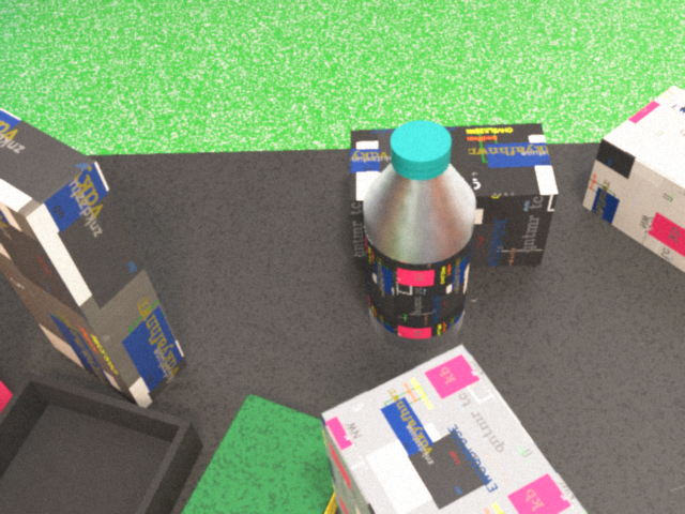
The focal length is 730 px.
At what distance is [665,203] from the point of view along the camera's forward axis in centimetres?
46.3

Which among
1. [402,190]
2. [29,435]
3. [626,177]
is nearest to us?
[402,190]

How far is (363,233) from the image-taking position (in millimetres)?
472

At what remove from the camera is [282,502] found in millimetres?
375

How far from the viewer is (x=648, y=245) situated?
1.626 feet

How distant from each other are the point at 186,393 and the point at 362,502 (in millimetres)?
225

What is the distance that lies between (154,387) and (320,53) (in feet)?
5.137

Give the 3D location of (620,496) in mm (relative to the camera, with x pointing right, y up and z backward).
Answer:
(150, -129, -395)

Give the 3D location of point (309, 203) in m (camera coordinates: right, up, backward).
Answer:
(-0.024, 0.040, -0.544)

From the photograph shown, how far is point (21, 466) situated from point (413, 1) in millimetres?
1822

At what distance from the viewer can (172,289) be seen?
502 millimetres

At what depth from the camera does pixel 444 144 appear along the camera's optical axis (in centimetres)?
35.9

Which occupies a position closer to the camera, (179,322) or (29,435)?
(29,435)

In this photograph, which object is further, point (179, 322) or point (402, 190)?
point (179, 322)

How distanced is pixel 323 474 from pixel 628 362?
0.658 ft

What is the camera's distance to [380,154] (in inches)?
18.51

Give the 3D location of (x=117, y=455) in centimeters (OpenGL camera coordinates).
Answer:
(-13.1, -11.6, -42.5)

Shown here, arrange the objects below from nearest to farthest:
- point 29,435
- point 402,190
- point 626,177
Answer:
point 402,190
point 29,435
point 626,177

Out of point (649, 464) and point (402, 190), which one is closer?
point (402, 190)

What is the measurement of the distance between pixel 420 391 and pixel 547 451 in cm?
18.3

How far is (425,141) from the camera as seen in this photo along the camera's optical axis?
36.1cm

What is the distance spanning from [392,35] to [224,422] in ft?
5.368

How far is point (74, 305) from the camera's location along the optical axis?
1.190 feet
